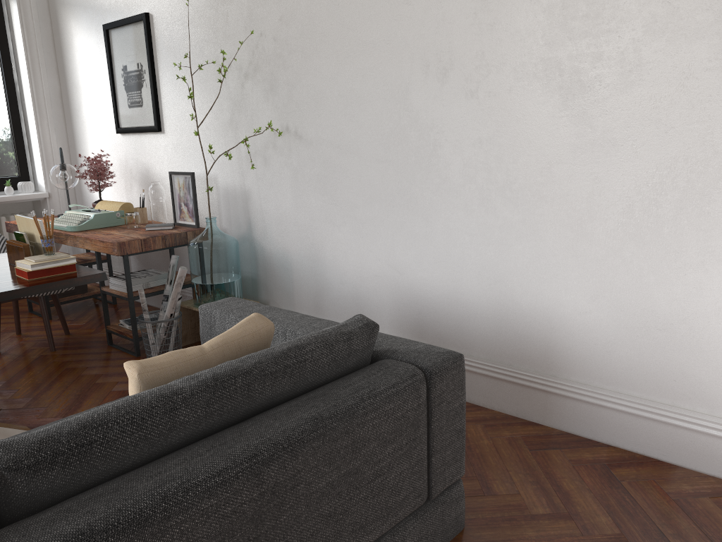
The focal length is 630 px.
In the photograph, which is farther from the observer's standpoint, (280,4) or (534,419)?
(280,4)

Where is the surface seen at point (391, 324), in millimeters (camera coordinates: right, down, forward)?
(169, 222, 3444)

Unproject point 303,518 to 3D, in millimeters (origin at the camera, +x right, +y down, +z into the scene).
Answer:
(-142, 579, 1549)

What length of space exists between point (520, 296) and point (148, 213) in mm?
3250

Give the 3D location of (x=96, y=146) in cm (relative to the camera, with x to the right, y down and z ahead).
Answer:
(-224, -117, 530)

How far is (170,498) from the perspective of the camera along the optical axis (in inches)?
50.0

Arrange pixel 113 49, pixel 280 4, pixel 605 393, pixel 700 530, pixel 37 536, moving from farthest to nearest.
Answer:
1. pixel 113 49
2. pixel 280 4
3. pixel 605 393
4. pixel 700 530
5. pixel 37 536

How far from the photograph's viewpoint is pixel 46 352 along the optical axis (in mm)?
4110

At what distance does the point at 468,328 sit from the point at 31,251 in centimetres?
218

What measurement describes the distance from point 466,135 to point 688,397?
146 centimetres

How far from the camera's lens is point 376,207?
3.34 metres

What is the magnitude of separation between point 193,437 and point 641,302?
1.86m

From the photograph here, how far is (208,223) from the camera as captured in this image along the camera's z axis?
389 centimetres

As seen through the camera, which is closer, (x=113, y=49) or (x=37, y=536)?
(x=37, y=536)

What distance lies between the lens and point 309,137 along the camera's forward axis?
358 cm

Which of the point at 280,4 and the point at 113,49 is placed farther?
the point at 113,49

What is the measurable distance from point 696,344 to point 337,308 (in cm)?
194

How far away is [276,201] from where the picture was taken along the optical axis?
3887mm

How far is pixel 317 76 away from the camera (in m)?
3.44

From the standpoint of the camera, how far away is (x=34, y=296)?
3987 millimetres

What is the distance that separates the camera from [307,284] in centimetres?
384

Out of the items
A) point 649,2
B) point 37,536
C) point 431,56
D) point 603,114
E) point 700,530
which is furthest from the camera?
point 431,56

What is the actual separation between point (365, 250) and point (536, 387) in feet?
3.87
